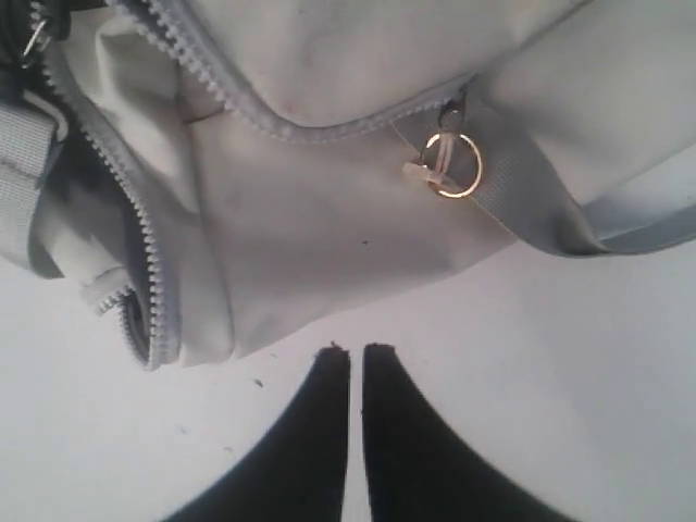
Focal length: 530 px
lateral gap from the gripper to the zipper teeth near column 114, row 163 = left: 0.086 metres
forward gap from the jaw tips along the gripper's axis to the zipper teeth near column 114, row 163 = 0.092 metres
the grey webbing strap near column 523, row 193 up/down from approach axis (gripper frame) = up: 0.005 metres
the grey webbing strap near column 523, row 193 ahead of fingertips along the tool axis = 0.133 metres
